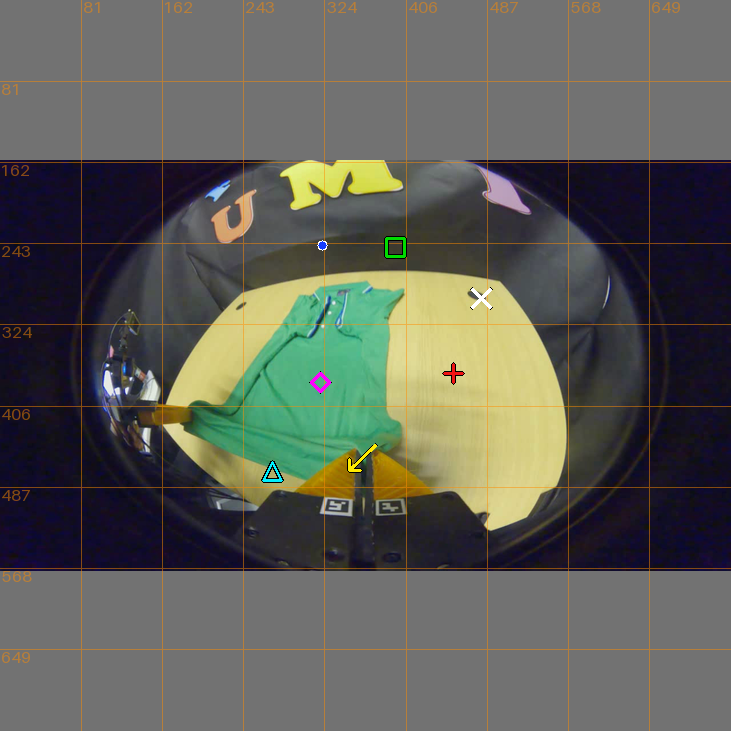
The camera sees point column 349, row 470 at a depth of 10.1 centimetres.
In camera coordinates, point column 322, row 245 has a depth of 44.8 centimetres.
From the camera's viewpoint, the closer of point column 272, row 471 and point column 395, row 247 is point column 272, row 471.
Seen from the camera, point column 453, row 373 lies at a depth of 28.6 centimetres.
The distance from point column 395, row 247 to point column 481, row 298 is 30.9 centimetres.
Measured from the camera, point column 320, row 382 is 31.3 centimetres away.
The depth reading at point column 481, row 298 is 39.5 centimetres.
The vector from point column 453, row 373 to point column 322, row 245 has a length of 57.2 centimetres.
